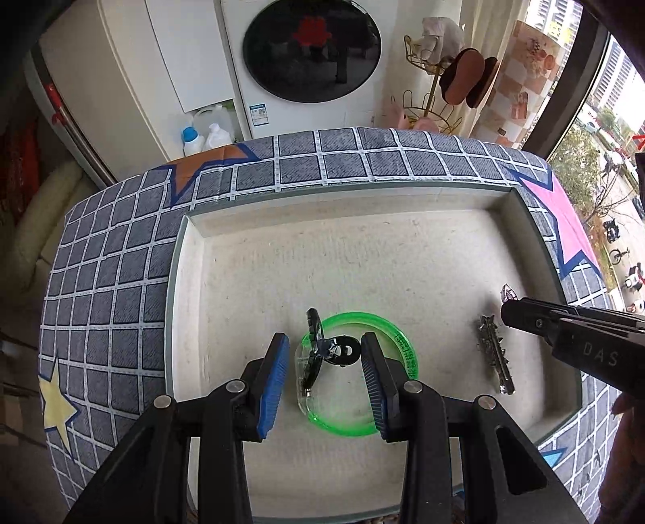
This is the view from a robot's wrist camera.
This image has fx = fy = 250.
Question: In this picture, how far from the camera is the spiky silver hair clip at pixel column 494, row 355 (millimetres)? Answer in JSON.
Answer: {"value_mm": 145}

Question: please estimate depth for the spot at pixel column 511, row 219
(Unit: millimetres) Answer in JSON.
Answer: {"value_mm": 188}

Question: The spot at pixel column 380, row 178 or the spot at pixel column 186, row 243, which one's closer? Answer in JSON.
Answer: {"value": "spot at pixel column 186, row 243"}

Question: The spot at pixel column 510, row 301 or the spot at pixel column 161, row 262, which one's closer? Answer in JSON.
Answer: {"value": "spot at pixel column 510, row 301"}

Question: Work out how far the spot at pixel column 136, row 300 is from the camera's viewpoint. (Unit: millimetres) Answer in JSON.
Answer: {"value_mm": 177}

